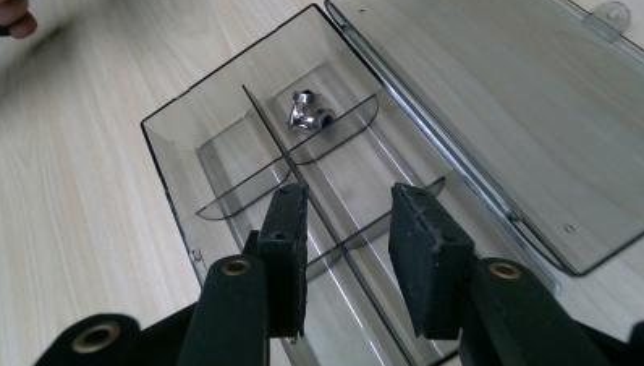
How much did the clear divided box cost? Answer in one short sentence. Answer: The photo can't tell us what the box cost.
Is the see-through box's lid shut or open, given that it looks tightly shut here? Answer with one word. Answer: Open
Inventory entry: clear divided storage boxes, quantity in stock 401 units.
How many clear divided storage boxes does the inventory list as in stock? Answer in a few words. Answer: 401 units
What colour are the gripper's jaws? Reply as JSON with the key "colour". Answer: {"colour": "black"}
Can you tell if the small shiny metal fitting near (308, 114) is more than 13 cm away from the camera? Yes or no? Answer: yes
